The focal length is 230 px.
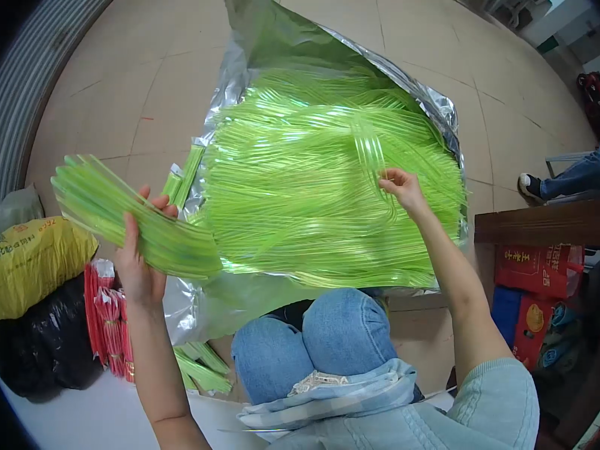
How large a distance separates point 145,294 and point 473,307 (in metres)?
0.438

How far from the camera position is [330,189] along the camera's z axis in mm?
560

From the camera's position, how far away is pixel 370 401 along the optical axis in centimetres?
21.5

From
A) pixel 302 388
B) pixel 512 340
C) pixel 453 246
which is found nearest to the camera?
pixel 302 388

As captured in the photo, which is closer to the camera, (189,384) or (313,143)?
(313,143)

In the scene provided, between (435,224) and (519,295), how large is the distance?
2.162ft

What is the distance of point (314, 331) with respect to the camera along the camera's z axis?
11.23 inches

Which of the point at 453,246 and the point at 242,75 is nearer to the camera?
the point at 453,246

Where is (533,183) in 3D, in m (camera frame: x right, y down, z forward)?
(1.103, -0.201, 0.652)

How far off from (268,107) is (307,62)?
9.72 inches

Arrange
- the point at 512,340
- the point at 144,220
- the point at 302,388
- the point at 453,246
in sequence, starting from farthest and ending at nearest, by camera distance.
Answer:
the point at 512,340, the point at 453,246, the point at 302,388, the point at 144,220

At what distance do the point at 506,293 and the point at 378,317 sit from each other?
2.444 ft

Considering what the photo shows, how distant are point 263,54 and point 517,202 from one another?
122.9 centimetres

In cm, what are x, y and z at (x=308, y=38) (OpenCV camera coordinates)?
(1.5, -59.9, 56.1)

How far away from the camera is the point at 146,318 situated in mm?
207

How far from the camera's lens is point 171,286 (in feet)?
1.819

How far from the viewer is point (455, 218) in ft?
1.928

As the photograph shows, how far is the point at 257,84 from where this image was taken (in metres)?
0.686

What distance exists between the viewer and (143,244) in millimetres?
214

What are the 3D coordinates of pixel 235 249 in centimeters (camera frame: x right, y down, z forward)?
(-18.7, 7.1, 65.2)

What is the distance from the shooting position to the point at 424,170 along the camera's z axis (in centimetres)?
57.5

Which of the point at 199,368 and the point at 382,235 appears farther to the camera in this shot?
the point at 199,368

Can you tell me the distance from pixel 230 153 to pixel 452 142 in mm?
674
